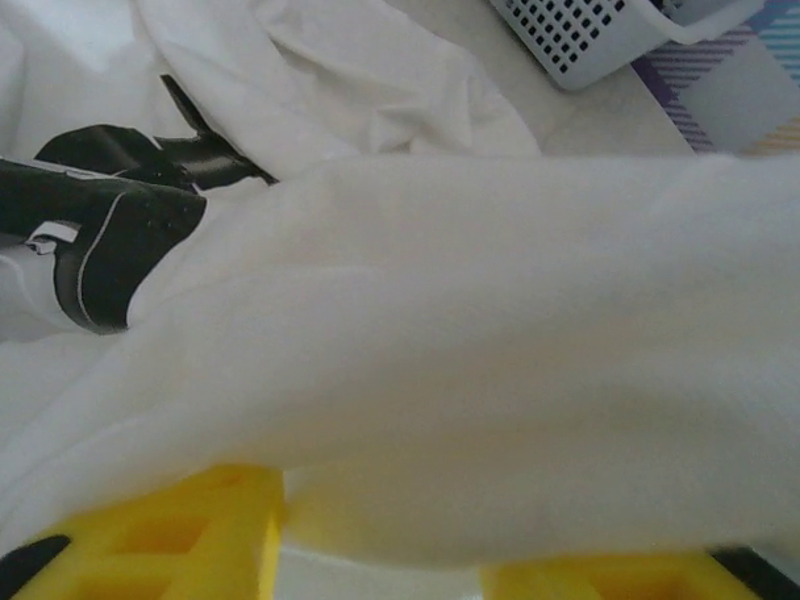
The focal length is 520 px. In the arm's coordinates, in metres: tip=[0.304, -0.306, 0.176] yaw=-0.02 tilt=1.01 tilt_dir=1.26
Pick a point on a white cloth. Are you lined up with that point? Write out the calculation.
White cloth: pixel (498, 359)
Spot straight below the gripper: (375, 481)
Gap right in the image ~ 0.001 m
Gap up in the image ~ 0.011 m
Image right, in the arm's axes = (cos(yaw), sin(yaw)) = (cos(-0.02), sin(-0.02)) = (1.000, -0.020)
Image up, in the arm's axes = (-sin(yaw), cos(yaw)) = (0.020, 1.000)
Move = gap right * image right + gap up * image up = 0.001 * (1.000, -0.020) + 0.011 * (0.020, 1.000) = (0.001, 0.011) m
New position = tip + move = (0.304, -0.306) + (0.001, 0.011) = (0.305, -0.295) m
Distance to move = sqrt(0.001**2 + 0.011**2) = 0.011 m
Lined up (within 0.02 m)? 0.011 < 0.02, so yes
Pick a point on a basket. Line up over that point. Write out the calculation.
Basket: pixel (584, 20)
Spot straight below the gripper: (375, 481)
Gap right in the image ~ 0.211 m
Gap up in the image ~ 0.347 m
Image right, in the arm's axes = (cos(yaw), sin(yaw)) = (cos(-0.02), sin(-0.02)) = (1.000, -0.020)
Image up, in the arm's axes = (-sin(yaw), cos(yaw)) = (0.020, 1.000)
Move = gap right * image right + gap up * image up = 0.211 * (1.000, -0.020) + 0.347 * (0.020, 1.000) = (0.218, 0.343) m
New position = tip + move = (0.304, -0.306) + (0.218, 0.343) = (0.522, 0.037) m
Distance to move = sqrt(0.218**2 + 0.343**2) = 0.406 m
Lined up already (within 0.02 m)? 0.406 >= 0.02, so no
